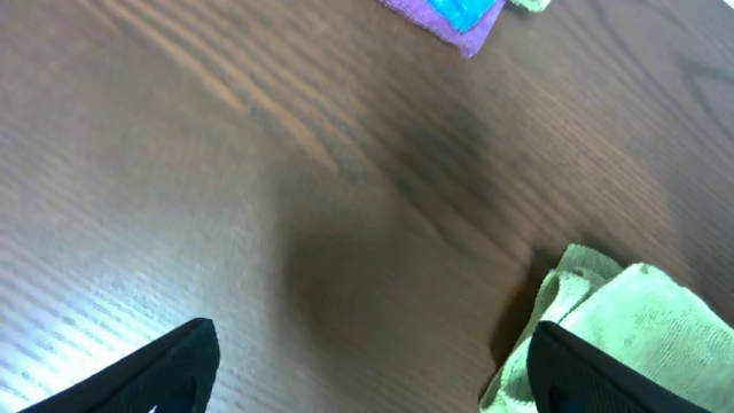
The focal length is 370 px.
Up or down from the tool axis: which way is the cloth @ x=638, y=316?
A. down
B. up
A
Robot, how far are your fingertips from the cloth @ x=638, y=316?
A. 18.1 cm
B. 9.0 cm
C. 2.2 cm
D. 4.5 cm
A
